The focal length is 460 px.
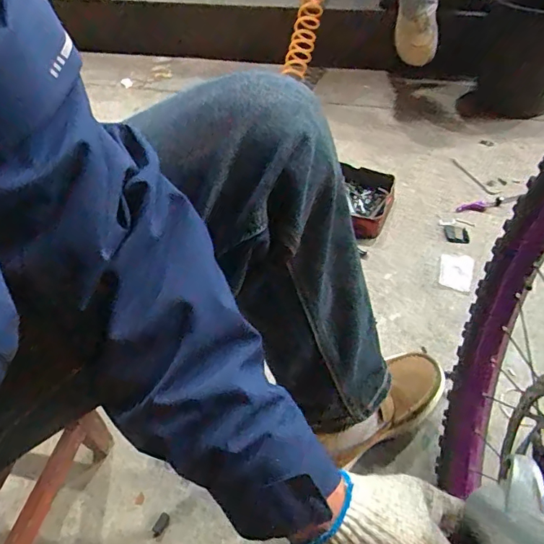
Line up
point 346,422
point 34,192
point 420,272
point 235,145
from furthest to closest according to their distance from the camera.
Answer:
point 420,272 → point 346,422 → point 235,145 → point 34,192

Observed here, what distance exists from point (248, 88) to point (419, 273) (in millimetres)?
608

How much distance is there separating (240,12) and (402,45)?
1.618 feet

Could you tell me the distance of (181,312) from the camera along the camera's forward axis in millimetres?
297

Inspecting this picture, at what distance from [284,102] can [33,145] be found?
175 millimetres

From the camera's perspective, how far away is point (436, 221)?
3.033 feet

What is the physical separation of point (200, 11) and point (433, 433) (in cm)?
135.2

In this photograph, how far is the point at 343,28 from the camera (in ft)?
4.76

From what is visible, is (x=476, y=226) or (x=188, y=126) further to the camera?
(x=476, y=226)

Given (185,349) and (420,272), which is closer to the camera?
(185,349)

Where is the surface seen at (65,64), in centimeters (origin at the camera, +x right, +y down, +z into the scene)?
(-11.2, -11.2, 24.7)

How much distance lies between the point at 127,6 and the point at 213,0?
35.0cm

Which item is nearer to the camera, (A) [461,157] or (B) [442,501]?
(B) [442,501]

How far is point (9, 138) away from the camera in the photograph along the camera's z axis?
8.72 inches

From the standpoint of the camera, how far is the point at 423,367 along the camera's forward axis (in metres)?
0.67

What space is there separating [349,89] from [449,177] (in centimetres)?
44.6

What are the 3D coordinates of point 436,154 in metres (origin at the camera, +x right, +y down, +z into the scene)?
(0.379, -0.273, 1.058)

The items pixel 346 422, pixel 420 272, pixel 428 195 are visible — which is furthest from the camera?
pixel 428 195

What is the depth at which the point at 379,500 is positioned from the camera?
31.1 centimetres

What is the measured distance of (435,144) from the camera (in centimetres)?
107.4

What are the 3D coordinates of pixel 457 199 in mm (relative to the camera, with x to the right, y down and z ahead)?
(387, -152, 958)

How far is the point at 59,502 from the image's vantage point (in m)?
0.64

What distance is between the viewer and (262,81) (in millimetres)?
337
